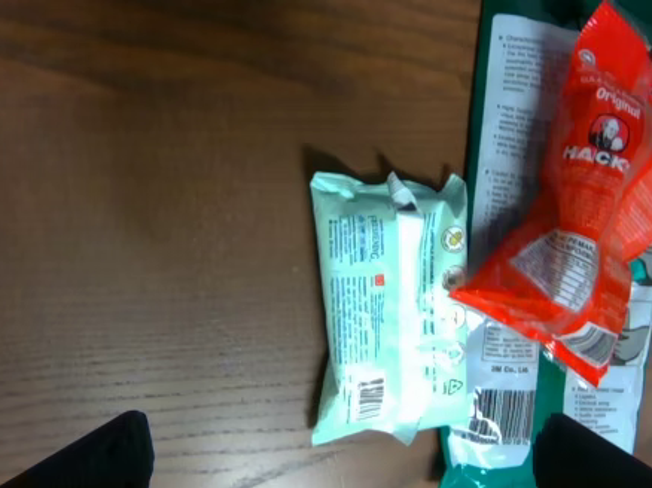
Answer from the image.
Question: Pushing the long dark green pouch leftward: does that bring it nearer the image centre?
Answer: yes

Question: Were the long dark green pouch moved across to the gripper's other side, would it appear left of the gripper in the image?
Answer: yes

